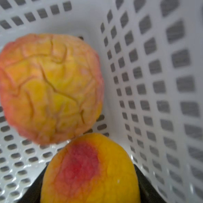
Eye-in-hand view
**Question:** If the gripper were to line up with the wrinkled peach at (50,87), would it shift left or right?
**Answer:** left

